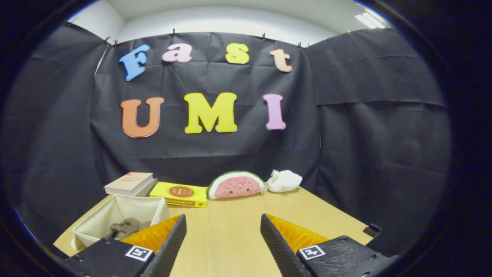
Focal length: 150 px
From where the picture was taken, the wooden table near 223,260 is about 30.8 cm away.
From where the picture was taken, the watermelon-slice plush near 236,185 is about 73.4 cm away.
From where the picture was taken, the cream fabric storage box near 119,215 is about 37.4 cm away.
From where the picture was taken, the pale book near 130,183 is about 62.0 cm away.
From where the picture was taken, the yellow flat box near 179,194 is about 67.3 cm away.
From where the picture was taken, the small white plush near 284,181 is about 76.1 cm away.
